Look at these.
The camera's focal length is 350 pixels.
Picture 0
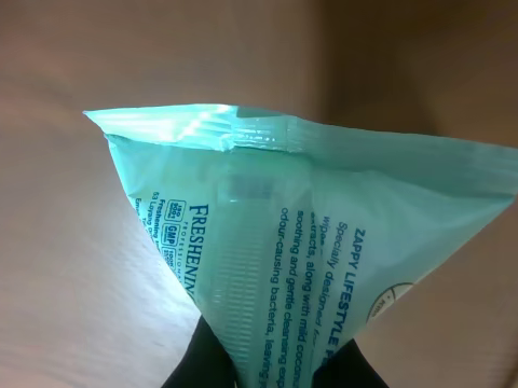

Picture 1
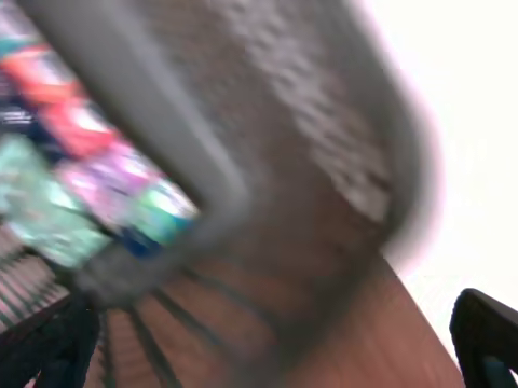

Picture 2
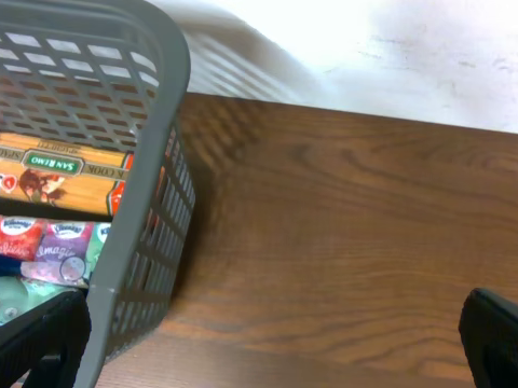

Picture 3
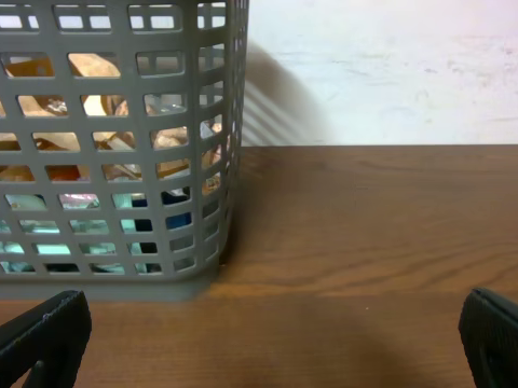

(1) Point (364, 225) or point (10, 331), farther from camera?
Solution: Point (364, 225)
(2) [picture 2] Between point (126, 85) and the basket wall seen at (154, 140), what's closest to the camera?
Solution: The basket wall seen at (154, 140)
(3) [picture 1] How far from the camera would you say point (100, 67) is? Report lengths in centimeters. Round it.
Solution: 39 centimeters
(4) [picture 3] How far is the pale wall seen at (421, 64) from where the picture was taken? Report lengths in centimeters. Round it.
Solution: 55 centimeters
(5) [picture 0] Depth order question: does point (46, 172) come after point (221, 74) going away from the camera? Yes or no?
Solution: Yes
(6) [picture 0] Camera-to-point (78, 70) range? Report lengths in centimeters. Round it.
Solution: 18 centimeters
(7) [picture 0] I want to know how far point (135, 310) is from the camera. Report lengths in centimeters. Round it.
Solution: 22 centimeters
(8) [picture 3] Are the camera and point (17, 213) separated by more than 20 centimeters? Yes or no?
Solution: Yes
